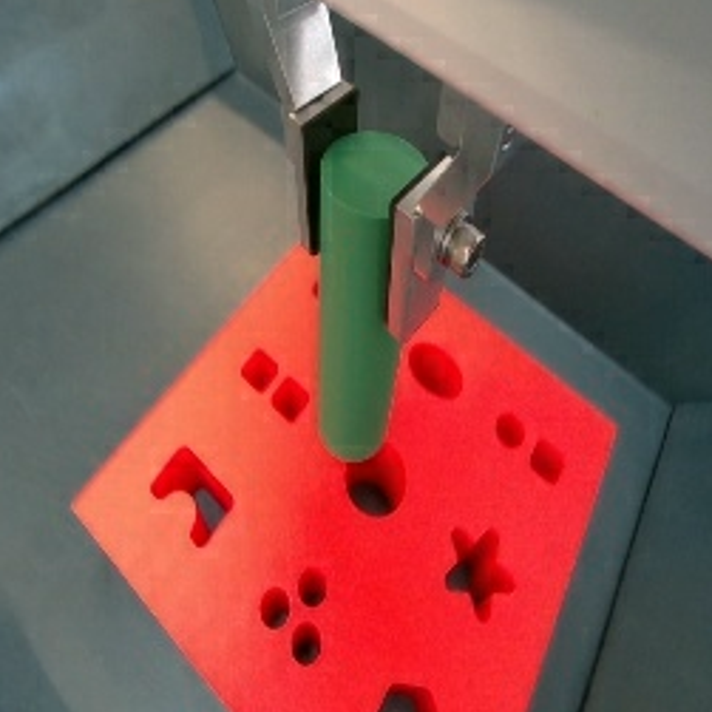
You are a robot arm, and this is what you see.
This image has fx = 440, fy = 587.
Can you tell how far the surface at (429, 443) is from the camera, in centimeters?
approx. 26.5 cm
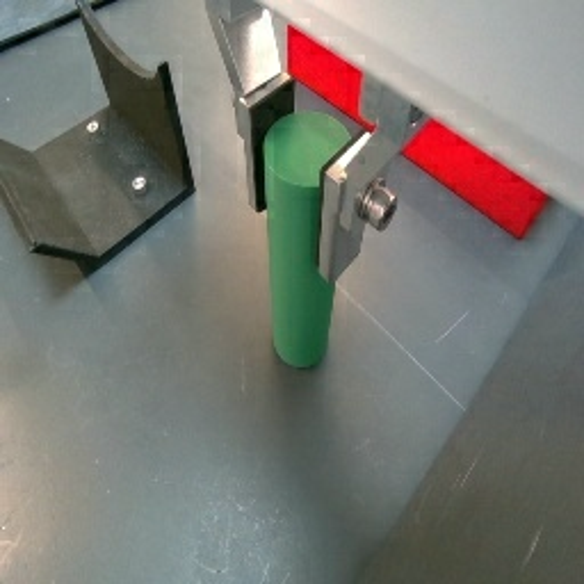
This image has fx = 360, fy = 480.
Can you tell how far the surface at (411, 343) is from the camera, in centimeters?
approx. 20.4 cm
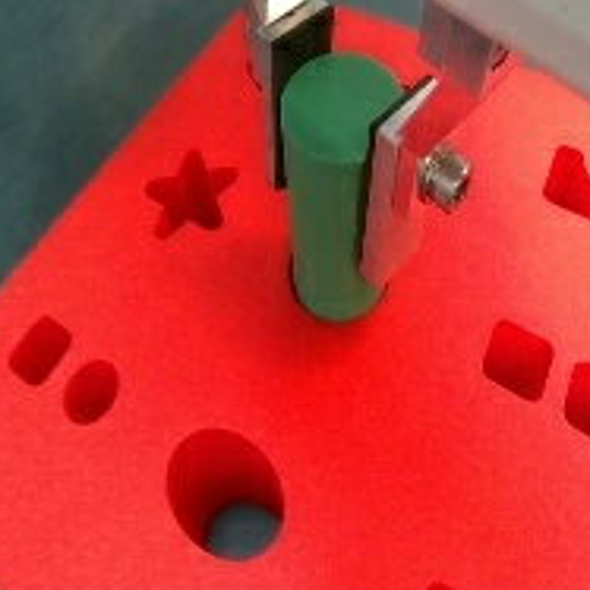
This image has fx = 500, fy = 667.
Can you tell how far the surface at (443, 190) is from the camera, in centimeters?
approx. 10.5 cm
